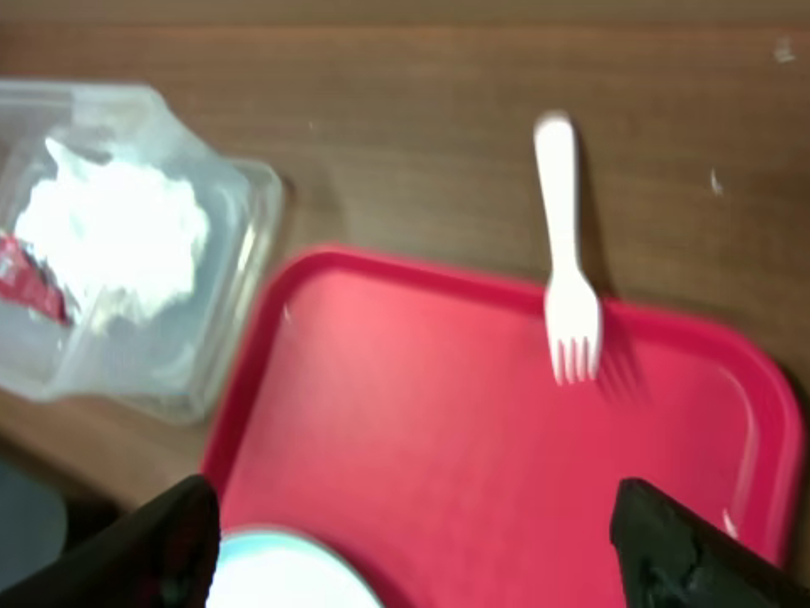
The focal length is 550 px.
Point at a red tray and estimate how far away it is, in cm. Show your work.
Position in the image: (407, 446)
Opposite edges: (223, 402), (791, 506)
Span in the image = √((791 − 223)² + (506 − 402)²) = 577 px
Actual span ≈ 30.7 cm
Distance from the camera = focal length × actual span / span in the image = 550 × 30.7 / 577 = 29.3 cm
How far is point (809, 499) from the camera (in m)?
0.238
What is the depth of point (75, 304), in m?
0.418
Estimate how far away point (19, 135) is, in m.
0.466
